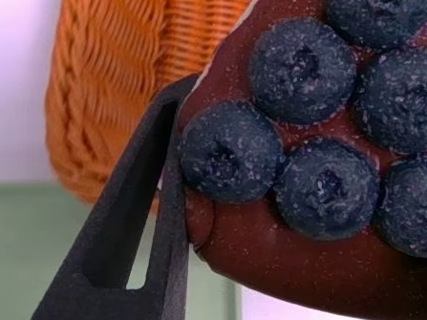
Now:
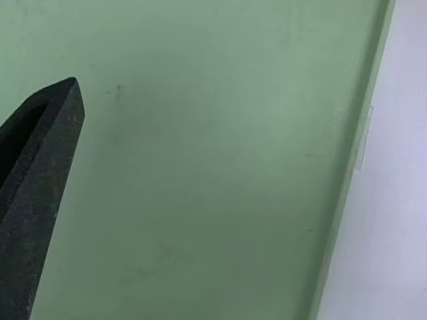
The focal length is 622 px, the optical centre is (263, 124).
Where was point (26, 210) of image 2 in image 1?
on the gripper
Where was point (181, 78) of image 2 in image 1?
out of view
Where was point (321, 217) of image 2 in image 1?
out of view
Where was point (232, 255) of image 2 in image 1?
out of view
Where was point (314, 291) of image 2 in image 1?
out of view
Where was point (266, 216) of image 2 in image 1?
out of view
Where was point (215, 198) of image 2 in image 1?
out of view
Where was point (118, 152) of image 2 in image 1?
out of view
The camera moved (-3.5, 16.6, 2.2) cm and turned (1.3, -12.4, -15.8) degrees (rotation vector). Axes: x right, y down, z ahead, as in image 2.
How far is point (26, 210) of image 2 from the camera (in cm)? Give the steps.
Same point in image 1: it moves with the camera, so can't triangulate
Depth ≈ 9.2 cm
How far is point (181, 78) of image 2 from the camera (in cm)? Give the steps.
Same point in image 1: out of view, so can't triangulate
Depth ≈ 28.4 cm
